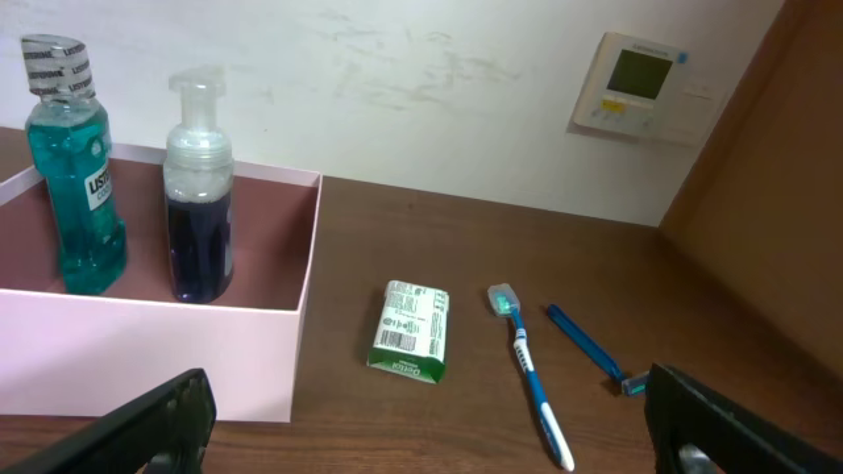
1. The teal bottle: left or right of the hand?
left
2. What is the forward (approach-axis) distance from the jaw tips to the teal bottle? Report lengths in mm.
193 millimetres
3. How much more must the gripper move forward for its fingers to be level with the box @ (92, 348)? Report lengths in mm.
95 millimetres
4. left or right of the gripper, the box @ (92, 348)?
left
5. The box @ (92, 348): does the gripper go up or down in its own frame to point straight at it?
down
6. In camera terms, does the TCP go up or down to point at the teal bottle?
up
